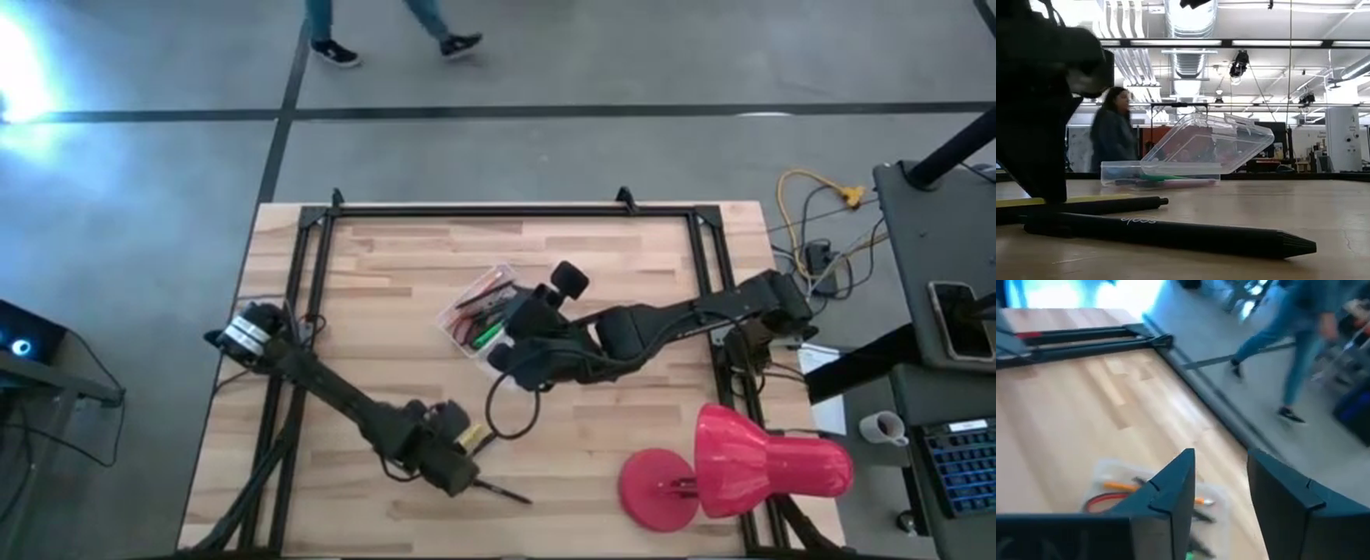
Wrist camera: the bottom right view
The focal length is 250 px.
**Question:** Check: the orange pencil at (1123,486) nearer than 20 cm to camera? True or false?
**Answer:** False

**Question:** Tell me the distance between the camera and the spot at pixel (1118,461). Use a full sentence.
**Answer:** Along the camera's viewing axis, the spot at pixel (1118,461) is 43.4 cm out.

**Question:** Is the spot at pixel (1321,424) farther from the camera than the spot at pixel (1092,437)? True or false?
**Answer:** True

